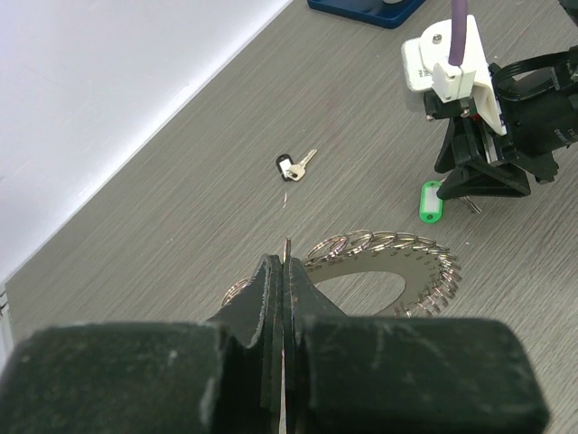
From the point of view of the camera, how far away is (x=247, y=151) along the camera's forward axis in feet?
1.70

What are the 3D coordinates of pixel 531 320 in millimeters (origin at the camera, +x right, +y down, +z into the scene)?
(198, 83, 287)

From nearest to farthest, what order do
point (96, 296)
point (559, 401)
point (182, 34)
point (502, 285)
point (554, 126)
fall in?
point (554, 126) < point (559, 401) < point (502, 285) < point (96, 296) < point (182, 34)

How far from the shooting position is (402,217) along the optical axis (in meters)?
0.38

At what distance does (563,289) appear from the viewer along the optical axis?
288 millimetres

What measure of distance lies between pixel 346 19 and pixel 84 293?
58.8 cm

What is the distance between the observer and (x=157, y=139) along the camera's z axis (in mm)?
627

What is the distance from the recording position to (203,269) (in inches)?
17.63

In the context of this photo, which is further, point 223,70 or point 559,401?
point 223,70

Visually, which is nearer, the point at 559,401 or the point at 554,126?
the point at 554,126

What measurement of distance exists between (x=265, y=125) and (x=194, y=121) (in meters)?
0.15

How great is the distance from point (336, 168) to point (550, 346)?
0.27 metres

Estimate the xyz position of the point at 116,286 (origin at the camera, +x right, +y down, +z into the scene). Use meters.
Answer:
(-0.243, 0.094, 0.496)

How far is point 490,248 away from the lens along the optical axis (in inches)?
12.82

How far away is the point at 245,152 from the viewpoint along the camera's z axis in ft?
1.70

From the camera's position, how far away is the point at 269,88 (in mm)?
568

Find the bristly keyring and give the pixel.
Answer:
(397, 272)

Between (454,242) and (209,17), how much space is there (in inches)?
22.25
